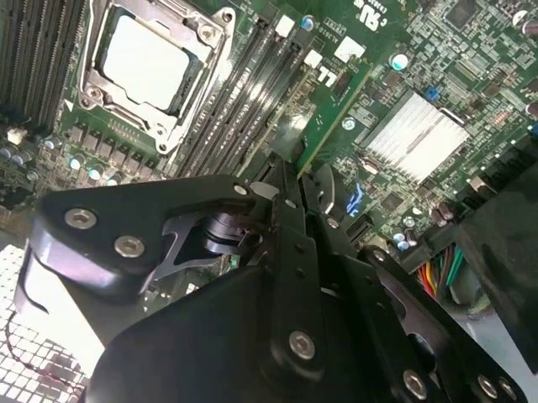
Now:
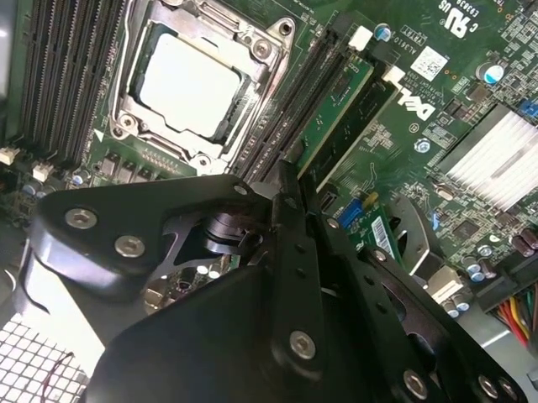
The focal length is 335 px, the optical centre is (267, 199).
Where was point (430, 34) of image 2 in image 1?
[349, 26]
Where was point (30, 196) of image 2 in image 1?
[6, 160]
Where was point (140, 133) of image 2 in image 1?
[105, 104]
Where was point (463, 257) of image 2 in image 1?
[392, 228]
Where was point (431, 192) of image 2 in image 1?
[359, 166]
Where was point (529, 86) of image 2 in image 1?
[433, 75]
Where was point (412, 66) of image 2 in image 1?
[335, 53]
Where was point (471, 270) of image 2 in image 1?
[397, 239]
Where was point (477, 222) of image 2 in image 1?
[400, 196]
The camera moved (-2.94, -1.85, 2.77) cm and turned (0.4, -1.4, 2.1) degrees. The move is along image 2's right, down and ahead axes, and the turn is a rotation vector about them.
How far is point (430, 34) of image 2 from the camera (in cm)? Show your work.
Match in image 1: (349, 26)
Lens distortion: small
With the camera's turn undone = (349, 26) rotated by (-0.4, 1.4, -2.1) degrees = (351, 25)
Parallax in x = 351 - 430 = -79 px
Pixels from centre = 351 - 267 = 84 px
Depth = (focal length * move right - pixels from centre * move ahead) / parallax = (335 * (-2.94) - 84 * 2.77) / (-79) = (-984.9 - 232.68) / (-79) = -1217.58 / (-79) = 15.4 cm
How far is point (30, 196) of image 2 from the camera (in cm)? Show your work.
Match in image 1: (6, 160)
Lens distortion: small
With the camera's turn undone = (6, 160) rotated by (-0.4, 1.4, -2.1) degrees = (18, 172)
Parallax in y = 172 - 196 = -24 px
Pixels from centre = 172 - 199 = -27 px
Depth = (focal length * move down - pixels from centre * move ahead) / parallax = (335 * (-1.85) - (-27) * 2.77) / (-24) = (-619.75 - (-74.79)) / (-24) = -544.96 / (-24) = 22.7 cm
